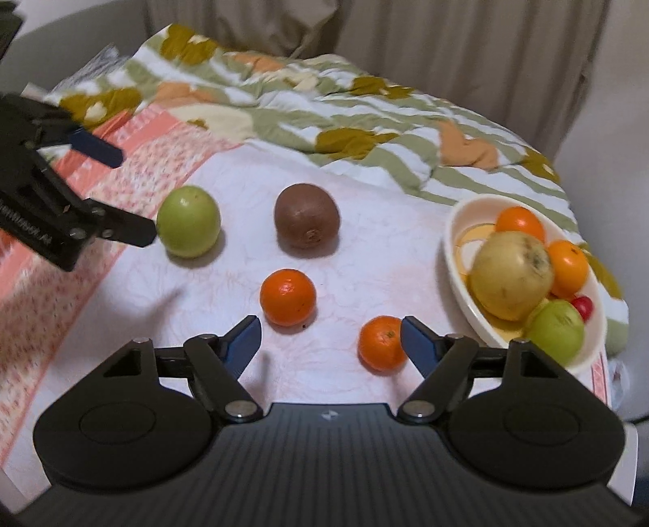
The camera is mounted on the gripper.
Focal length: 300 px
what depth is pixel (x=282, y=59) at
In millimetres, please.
about 1049 mm
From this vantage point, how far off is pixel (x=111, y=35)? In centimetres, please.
about 86.0 cm
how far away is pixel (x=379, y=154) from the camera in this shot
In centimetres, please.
about 60.8 cm
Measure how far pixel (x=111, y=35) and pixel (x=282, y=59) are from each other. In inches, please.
about 34.8 in
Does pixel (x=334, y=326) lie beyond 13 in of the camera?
no
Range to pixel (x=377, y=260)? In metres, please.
about 0.250 m
